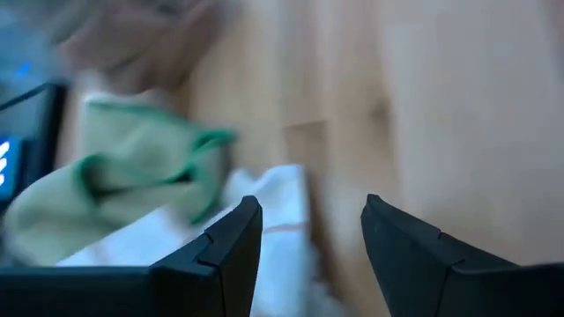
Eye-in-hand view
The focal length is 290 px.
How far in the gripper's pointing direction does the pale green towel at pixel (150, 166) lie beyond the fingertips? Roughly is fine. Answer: 14 centimeters
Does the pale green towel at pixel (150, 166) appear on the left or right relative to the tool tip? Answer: Left
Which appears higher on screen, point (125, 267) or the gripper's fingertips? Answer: The gripper's fingertips
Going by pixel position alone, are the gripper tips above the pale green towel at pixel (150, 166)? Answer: No
